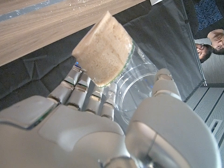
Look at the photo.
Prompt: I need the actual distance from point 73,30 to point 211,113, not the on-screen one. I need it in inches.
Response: 81.8

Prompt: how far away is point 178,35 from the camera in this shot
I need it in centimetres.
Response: 93.5

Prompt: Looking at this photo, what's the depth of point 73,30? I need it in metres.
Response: 0.472

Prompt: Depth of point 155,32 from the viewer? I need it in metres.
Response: 0.803

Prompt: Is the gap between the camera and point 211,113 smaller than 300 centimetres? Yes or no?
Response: yes

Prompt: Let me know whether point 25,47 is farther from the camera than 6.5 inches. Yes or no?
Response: yes

